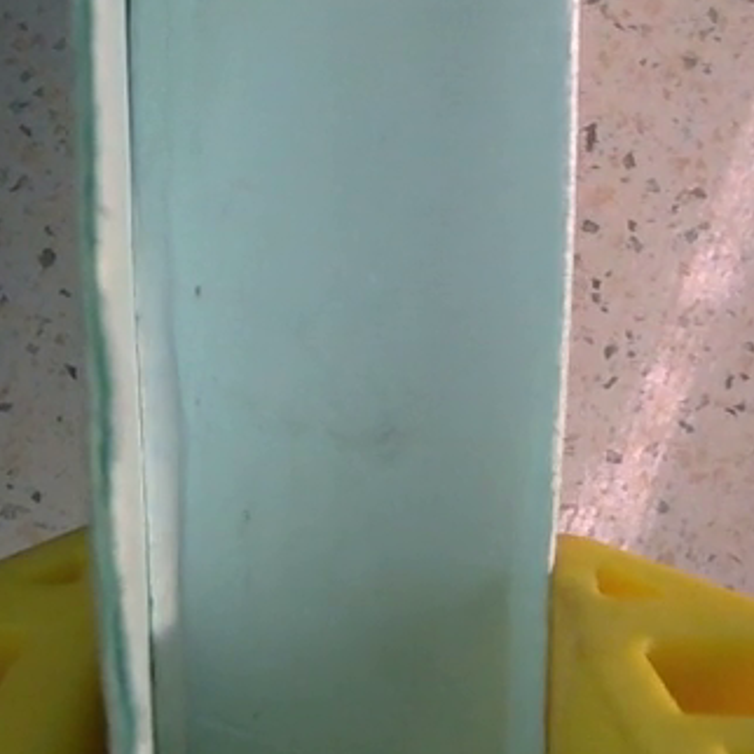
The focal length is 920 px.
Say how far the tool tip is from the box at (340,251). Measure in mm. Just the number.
41

